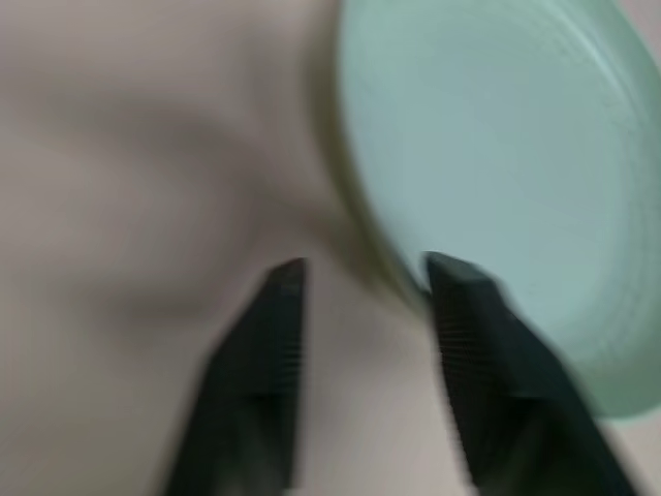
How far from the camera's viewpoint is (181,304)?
0.099 metres

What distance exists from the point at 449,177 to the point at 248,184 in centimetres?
6.6

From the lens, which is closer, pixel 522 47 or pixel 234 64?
pixel 234 64

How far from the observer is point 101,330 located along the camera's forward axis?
0.301 ft

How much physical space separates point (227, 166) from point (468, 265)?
0.229 ft

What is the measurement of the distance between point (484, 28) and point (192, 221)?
14.4cm

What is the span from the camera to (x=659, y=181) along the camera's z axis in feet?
0.637

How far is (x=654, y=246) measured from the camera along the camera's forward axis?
183 mm

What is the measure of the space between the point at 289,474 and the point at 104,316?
5.4 centimetres

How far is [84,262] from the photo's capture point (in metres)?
0.094

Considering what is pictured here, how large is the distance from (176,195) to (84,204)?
0.070ft

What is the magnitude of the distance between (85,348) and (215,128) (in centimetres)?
6.6

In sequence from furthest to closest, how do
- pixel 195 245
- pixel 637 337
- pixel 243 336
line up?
pixel 637 337 > pixel 195 245 > pixel 243 336

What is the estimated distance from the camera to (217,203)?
0.111 m

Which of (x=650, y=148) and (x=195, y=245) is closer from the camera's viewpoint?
(x=195, y=245)

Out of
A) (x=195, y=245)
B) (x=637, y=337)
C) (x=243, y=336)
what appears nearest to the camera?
(x=243, y=336)

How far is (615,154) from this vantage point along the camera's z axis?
19.2cm

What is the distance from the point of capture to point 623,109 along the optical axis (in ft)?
0.646

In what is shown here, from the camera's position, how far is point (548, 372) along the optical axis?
6.5 centimetres

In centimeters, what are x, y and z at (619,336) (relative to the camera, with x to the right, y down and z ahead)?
(11.8, 3.6, 16.1)

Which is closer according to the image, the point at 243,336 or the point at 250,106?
the point at 243,336

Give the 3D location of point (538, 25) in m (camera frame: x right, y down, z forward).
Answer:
(0.098, -0.102, 0.184)

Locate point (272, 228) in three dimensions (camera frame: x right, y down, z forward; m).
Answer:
(-0.015, -0.005, 0.116)
